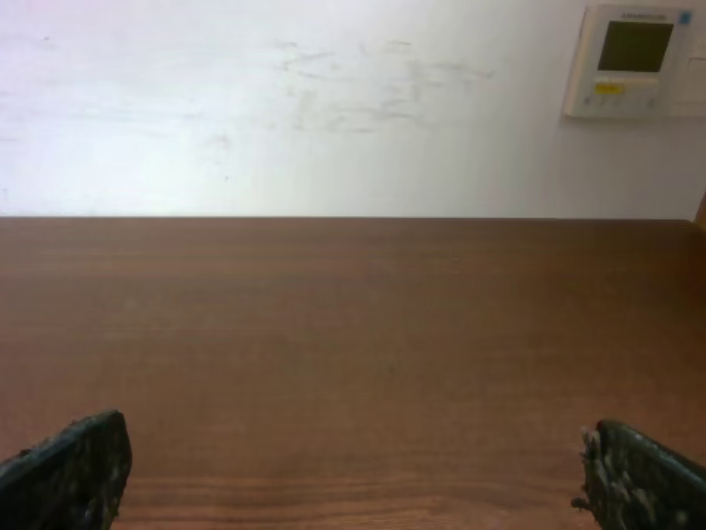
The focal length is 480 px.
The estimated depth of the point at x=508, y=71 from the camera is 56.6 cm.
Of the two, the point at x=605, y=317 and the point at x=583, y=87, the farther is the point at x=583, y=87.
The range offset of the point at x=347, y=115 beyond the point at x=280, y=351 is 18.5 cm.
The camera is separated from the point at x=537, y=480 by 28.9 cm.
Judging by eye, the point at x=558, y=305 is 46.8 cm from the camera.
